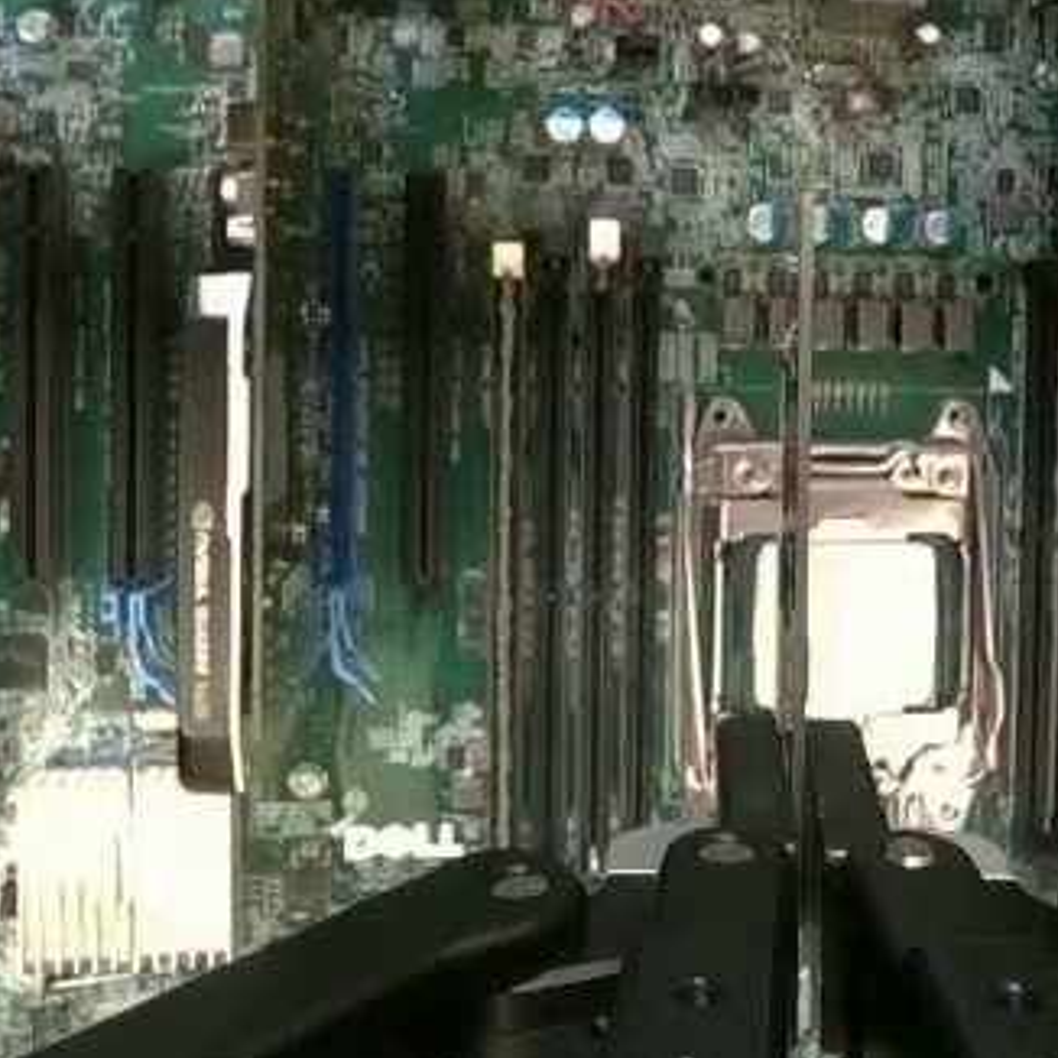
To pick up the heatsink, how wide is it across?
Answer: Close to 5cm.
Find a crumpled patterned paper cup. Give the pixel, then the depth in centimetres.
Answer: I can't tell, because I don't see any crumpled patterned paper cup.
